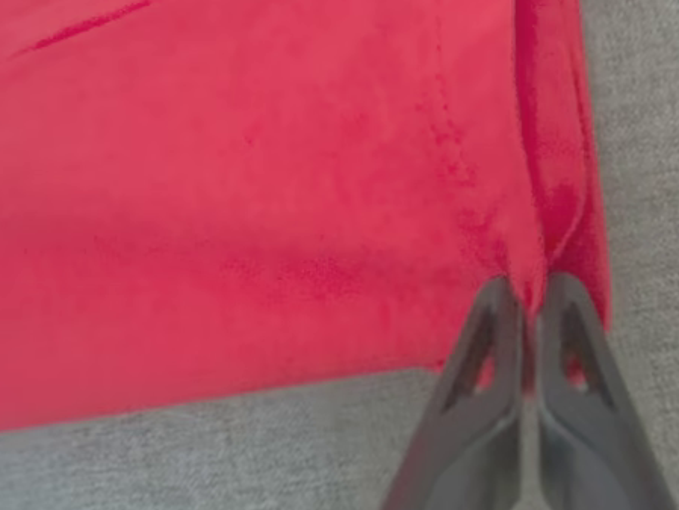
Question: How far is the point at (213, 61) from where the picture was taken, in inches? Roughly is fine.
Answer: Approximately 6in.

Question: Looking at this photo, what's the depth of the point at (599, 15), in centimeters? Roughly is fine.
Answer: Depth: 13cm.

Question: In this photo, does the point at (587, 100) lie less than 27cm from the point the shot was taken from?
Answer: yes

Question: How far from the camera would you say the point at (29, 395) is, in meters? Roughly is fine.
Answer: Somewhere near 0.16m.

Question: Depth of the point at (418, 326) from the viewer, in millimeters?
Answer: 132mm, roughly.

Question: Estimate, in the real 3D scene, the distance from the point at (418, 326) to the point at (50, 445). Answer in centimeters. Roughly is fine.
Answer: Somewhere around 7cm.

